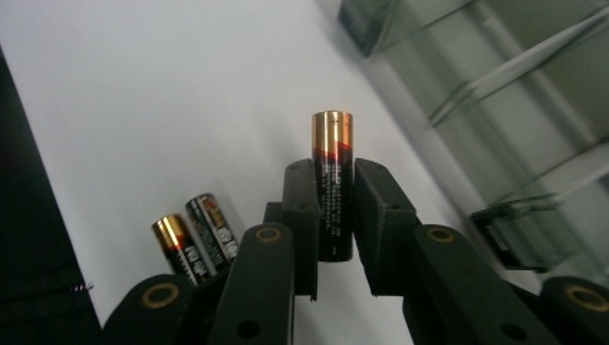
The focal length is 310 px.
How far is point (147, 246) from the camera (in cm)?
15.1
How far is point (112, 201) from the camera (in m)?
0.16
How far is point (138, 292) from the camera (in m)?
0.06
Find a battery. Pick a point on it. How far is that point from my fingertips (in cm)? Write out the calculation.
Where the fingertips would meet: at (328, 190), depth ≈ 11.2 cm
Battery: at (332, 184), depth ≈ 9.3 cm
Ahead = object depth − fingertip depth = 9.3 − 11.2 = -1.9 cm
Right of the fingertips ≈ 0.0 cm
Down from the fingertips ≈ -0.3 cm
Total distance = √(ahead² + right² + down²) = √((-1.9)² + 0.0² + (-0.3)²) = 1.9 cm
